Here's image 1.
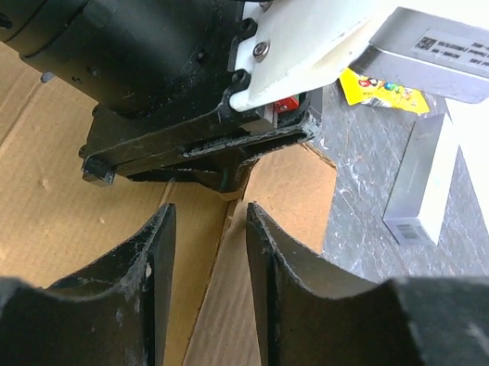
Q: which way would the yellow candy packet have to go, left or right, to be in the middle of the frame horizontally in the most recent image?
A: left
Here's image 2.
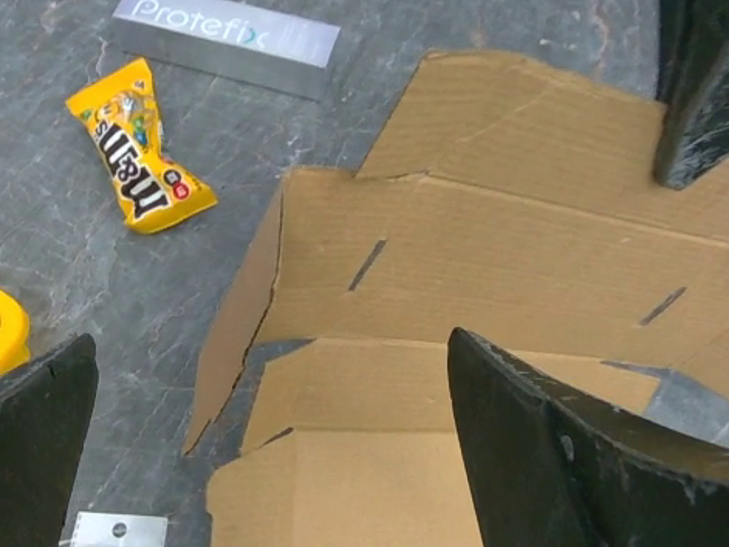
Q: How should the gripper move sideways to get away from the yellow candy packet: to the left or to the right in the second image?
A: right
